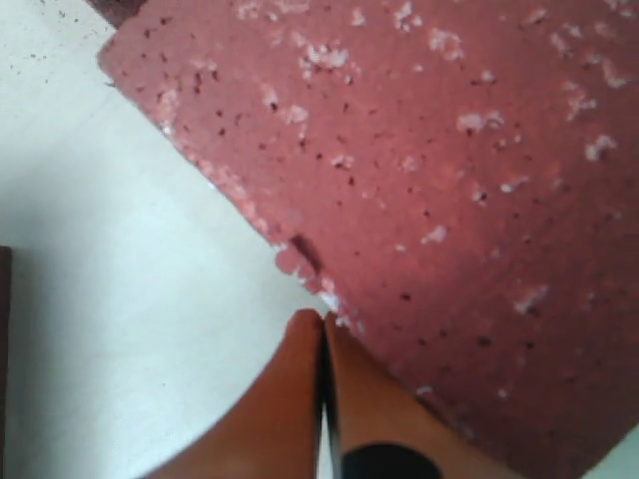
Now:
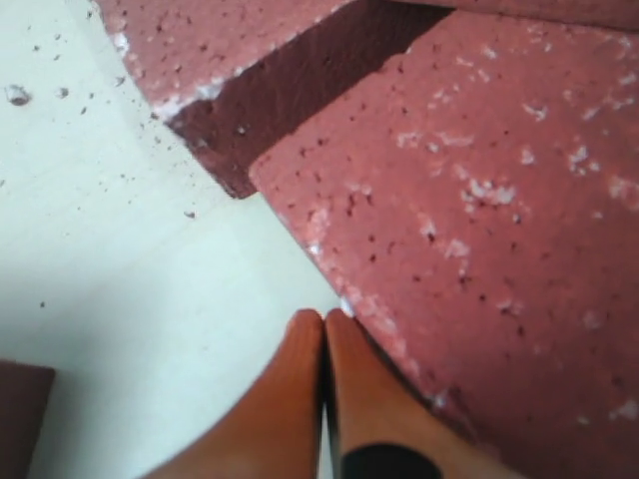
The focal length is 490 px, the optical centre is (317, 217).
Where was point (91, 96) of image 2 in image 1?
out of view
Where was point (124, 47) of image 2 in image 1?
out of view
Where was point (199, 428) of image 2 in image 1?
[159, 273]
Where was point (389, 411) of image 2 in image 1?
on the gripper
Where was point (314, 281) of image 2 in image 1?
hidden
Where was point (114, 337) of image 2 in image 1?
[61, 211]
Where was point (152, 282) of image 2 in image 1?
[87, 155]
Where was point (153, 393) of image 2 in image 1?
[110, 252]
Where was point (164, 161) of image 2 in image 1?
[73, 34]
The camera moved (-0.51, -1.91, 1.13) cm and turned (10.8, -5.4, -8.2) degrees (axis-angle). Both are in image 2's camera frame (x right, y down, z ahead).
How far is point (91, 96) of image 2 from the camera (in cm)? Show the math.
Same point in image 1: out of view, so can't triangulate
Depth by eye ≈ 19.1 cm
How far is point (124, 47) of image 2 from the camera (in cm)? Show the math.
Same point in image 1: out of view, so can't triangulate
Depth by eye ≈ 12.7 cm
